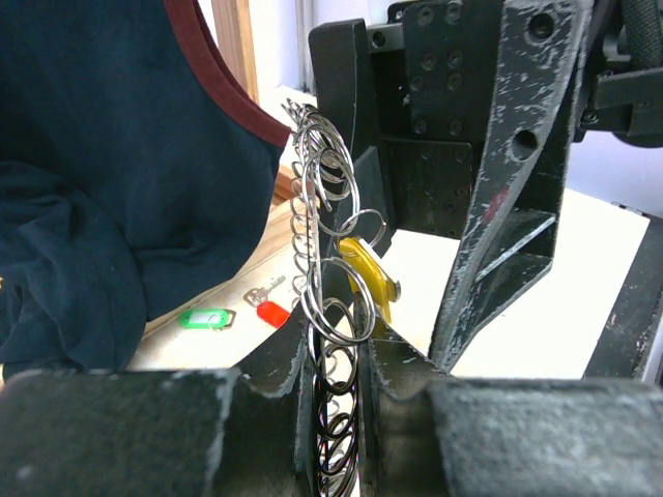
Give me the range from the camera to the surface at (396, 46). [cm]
About 15.6 centimetres
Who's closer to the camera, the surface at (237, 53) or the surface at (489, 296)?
The surface at (489, 296)
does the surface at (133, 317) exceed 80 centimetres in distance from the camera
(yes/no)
No
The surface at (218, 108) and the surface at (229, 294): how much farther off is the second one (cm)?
About 14.6 centimetres
